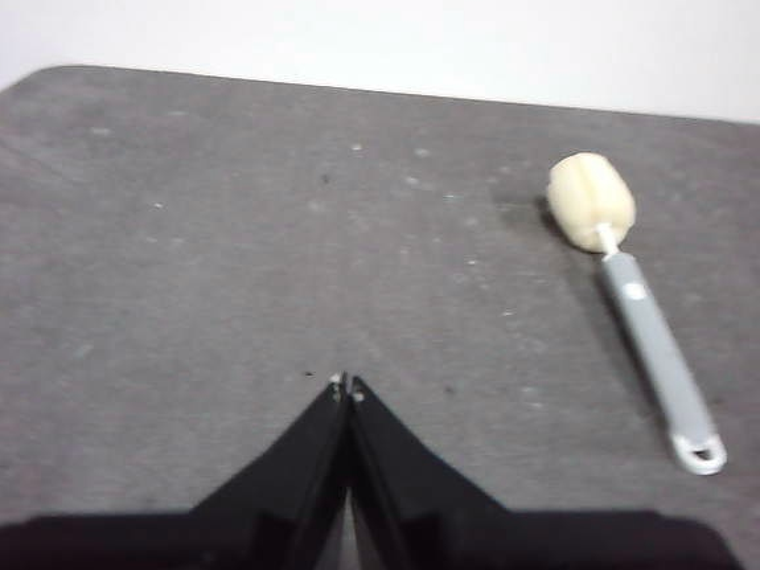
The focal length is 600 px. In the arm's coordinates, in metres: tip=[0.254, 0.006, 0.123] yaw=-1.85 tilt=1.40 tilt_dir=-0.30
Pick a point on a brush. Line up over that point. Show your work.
Brush: pixel (640, 322)
Going straight down, the gripper lands: below the picture
Gap right in the picture ~ 0.180 m
Gap up in the picture ~ 0.183 m
Picture right, in the arm's axes = (cos(yaw), sin(yaw)) = (cos(-1.85), sin(-1.85)) = (-0.276, -0.961)
Picture up, in the arm's axes = (-sin(yaw), cos(yaw)) = (0.961, -0.276)
Move = gap right * picture right + gap up * picture up = 0.180 * (-0.276, -0.961) + 0.183 * (0.961, -0.276) = (0.126, -0.223) m
Target = tip + move = (0.254, 0.006) + (0.126, -0.223) = (0.380, -0.217) m
Length of the move = sqrt(0.126**2 + (-0.223)**2) = 0.256 m
Already lined up (within 0.02 m)? 0.256 >= 0.02, so no
